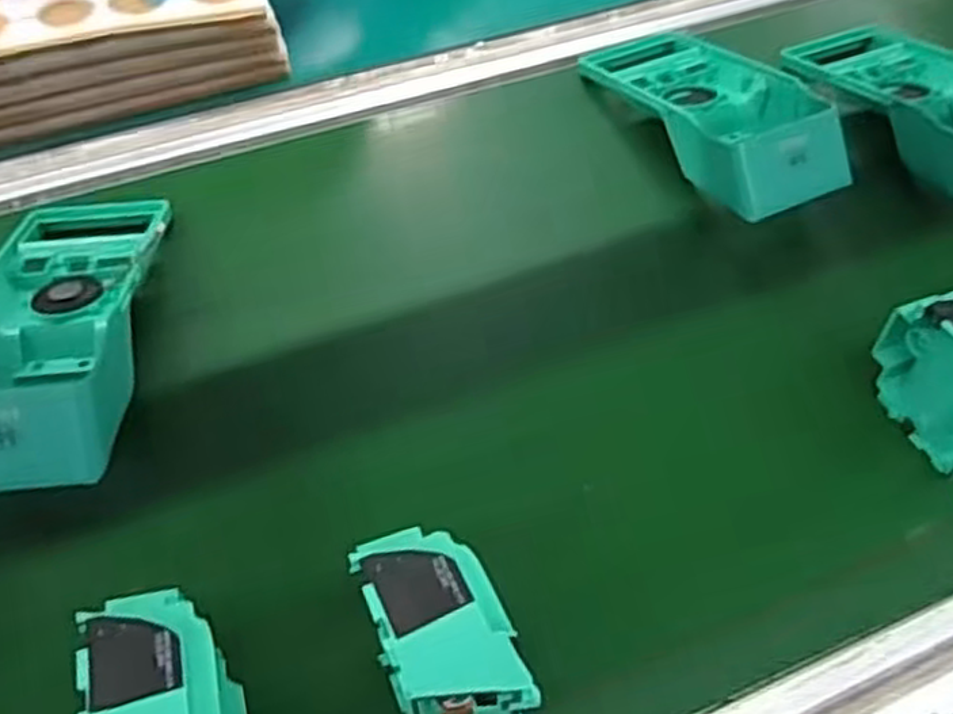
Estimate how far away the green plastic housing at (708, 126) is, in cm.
56.6
